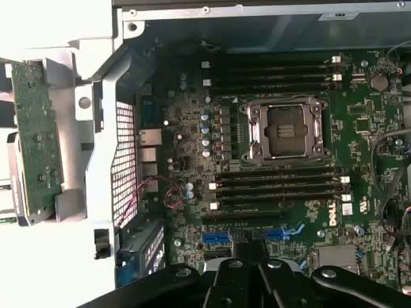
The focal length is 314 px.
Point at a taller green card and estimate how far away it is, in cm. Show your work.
Pixel: (33, 137)
Edge pixels: (30, 63), (46, 218)
Span in pixels = sqrt((46 - 30)^2 + (218 - 63)^2) = 156 px
True span ≈ 16.1 cm
Distance from the camera = focal length * true span / span in pixels = 314 * 16.1 / 156 = 32.4 cm
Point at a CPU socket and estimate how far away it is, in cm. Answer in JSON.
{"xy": [286, 130], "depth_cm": 36.0}
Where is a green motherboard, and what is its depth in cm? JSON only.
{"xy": [361, 125], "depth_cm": 36.5}
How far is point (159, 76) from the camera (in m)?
0.361
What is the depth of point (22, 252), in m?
0.366
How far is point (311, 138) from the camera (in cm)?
35.7
